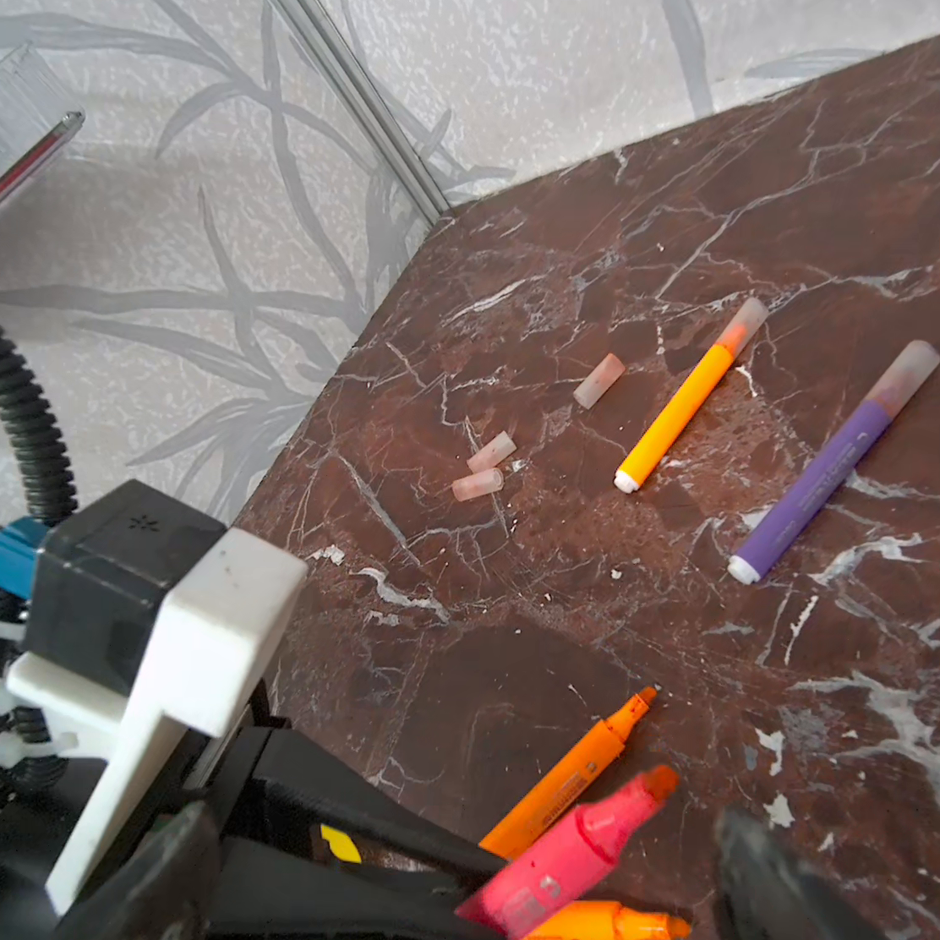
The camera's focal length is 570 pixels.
Horizontally speaking, is the purple pen near [915, 362] between the orange pen near [724, 351] and the right edge of the image?
Answer: yes
If the orange pen near [724, 351] and the purple pen near [915, 362] exchange spots in this image, where does the orange pen near [724, 351] sit relative to the purple pen near [915, 362], right or left?
Answer: right
